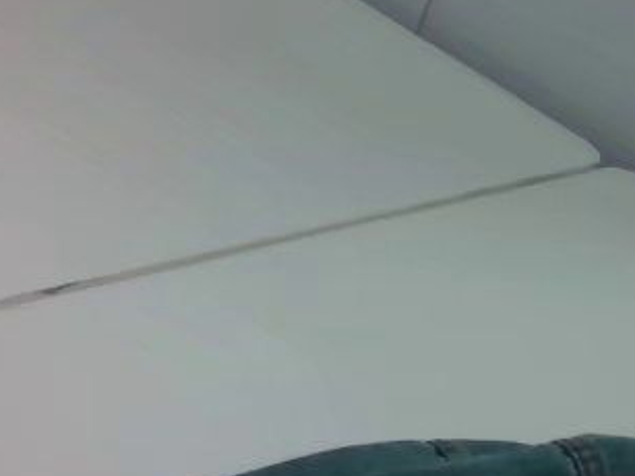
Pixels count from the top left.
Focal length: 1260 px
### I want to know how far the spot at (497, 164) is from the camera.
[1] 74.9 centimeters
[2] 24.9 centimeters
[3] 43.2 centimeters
[1] 74.9 centimeters

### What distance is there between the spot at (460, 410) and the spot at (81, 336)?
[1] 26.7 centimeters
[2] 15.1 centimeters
[2] 15.1 centimeters

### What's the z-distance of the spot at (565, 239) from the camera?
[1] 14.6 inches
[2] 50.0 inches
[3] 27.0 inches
[3] 27.0 inches

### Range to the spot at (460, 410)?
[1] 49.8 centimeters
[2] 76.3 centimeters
[1] 49.8 centimeters

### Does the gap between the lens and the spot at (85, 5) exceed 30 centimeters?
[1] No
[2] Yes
[2] Yes

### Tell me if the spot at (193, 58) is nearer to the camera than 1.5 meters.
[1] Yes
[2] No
[1] Yes

